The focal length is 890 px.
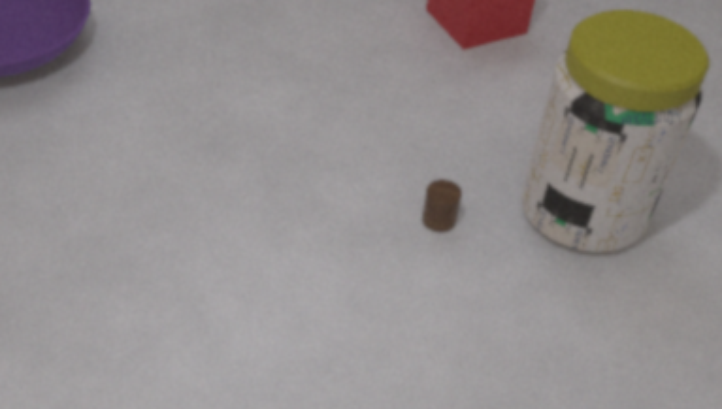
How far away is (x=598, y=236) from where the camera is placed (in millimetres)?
483

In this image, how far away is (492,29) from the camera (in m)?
0.632

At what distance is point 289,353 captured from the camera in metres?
0.436

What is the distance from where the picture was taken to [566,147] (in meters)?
0.458

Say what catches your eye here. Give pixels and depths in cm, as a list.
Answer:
- cylinder (442, 206): 48.9 cm
- jar (613, 127): 43.5 cm

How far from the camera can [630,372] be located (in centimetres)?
44.1

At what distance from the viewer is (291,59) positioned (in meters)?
0.613

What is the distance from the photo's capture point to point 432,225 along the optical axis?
0.501 m

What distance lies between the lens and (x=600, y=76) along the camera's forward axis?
0.427 meters
